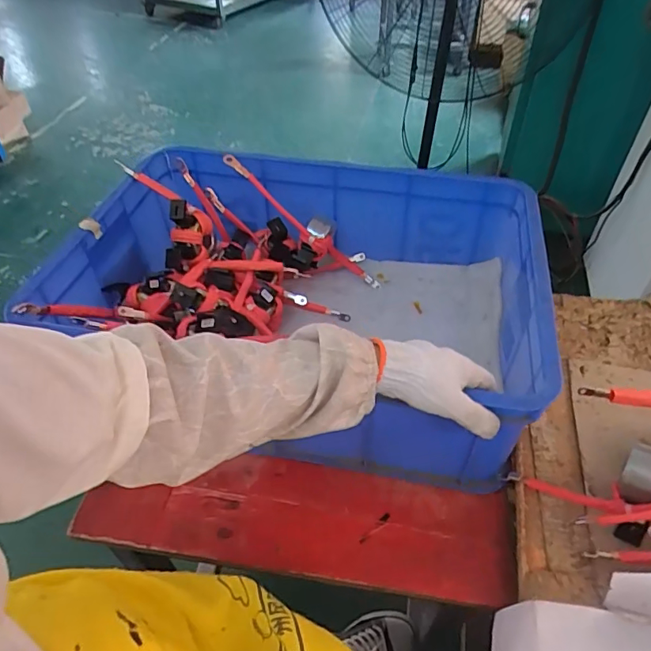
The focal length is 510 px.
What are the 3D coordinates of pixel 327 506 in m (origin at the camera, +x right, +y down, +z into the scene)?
(0.002, 0.221, 0.622)

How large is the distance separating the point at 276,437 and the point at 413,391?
13.1 cm

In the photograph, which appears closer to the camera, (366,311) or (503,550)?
(503,550)

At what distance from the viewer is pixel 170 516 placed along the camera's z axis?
0.621m

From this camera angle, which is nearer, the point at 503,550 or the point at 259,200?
the point at 503,550

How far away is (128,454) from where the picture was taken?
35.3 cm

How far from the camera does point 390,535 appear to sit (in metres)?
0.592

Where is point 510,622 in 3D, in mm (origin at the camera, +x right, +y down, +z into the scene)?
(177, 285, 481)

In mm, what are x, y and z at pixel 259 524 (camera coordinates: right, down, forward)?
(-78, 238, 611)

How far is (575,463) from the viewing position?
0.603m

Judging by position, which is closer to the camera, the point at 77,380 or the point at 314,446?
the point at 77,380

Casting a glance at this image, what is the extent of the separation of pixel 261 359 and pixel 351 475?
286mm

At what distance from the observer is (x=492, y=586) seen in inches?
21.50

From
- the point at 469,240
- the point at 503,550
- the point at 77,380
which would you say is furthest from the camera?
the point at 469,240

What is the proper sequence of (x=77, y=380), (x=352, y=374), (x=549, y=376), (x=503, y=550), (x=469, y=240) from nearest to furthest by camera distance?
(x=77, y=380)
(x=352, y=374)
(x=549, y=376)
(x=503, y=550)
(x=469, y=240)

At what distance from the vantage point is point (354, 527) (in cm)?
60.1

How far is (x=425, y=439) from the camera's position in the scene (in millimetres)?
582

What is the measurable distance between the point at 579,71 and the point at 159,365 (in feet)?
5.347

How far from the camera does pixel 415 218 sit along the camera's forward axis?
82.5 centimetres

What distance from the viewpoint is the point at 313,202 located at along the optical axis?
0.847 metres

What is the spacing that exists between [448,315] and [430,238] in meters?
0.135

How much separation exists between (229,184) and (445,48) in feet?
3.014

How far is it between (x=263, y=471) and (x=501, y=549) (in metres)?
0.298
